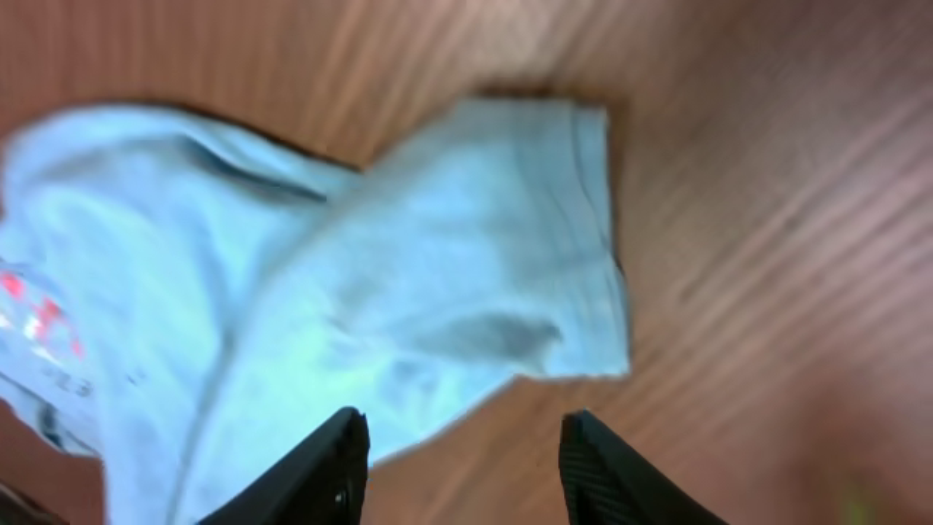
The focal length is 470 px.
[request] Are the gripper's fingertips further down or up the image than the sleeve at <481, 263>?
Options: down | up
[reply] down
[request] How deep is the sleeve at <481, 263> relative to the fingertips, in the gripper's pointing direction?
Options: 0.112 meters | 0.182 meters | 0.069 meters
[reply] 0.112 meters
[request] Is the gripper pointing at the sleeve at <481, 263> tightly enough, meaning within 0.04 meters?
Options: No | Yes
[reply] Yes
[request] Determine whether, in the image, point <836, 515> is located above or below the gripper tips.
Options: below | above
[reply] below
